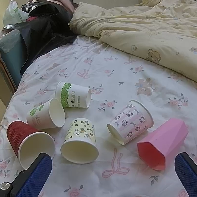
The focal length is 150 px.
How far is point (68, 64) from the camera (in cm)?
56.1
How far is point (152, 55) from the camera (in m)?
0.47
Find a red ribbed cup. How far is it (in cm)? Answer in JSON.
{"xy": [26, 141], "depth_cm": 22.9}
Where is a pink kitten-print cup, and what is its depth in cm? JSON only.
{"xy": [131, 125], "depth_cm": 26.9}
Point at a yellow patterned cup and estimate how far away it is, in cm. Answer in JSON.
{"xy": [81, 141], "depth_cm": 24.4}
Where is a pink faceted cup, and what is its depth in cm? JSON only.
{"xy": [161, 141], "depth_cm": 22.9}
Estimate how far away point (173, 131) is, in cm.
24.7
